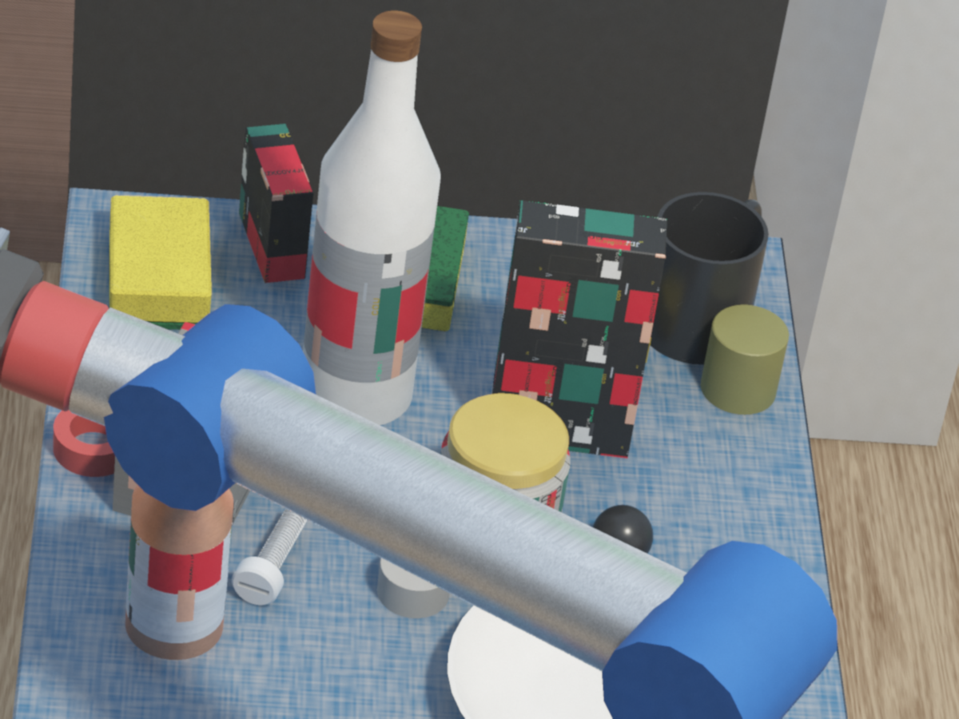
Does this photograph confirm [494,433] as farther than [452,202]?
No

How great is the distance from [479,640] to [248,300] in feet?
1.193

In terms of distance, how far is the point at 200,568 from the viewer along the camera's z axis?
205.0 centimetres

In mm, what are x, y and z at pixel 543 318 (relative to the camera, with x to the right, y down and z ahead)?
(41, -26, 2201)

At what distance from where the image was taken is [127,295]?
2.300 m

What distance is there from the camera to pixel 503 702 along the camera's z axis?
6.866ft

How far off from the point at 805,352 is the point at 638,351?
141.5 cm

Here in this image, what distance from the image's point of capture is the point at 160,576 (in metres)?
2.052

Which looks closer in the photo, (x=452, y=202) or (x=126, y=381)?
(x=126, y=381)

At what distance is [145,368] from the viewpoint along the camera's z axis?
6.022ft

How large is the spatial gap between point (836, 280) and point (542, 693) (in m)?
1.498

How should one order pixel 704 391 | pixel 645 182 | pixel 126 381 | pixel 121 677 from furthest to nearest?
pixel 645 182 → pixel 704 391 → pixel 121 677 → pixel 126 381

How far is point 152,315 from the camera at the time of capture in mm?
2314

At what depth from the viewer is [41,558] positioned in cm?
215.0

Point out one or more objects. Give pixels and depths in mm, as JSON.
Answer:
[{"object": "box", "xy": [581, 318], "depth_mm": 2199}]

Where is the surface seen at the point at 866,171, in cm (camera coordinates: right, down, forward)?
(38.8, -18.9, 344.3)

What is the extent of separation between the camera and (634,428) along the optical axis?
2300 millimetres

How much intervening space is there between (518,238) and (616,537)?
19.9cm
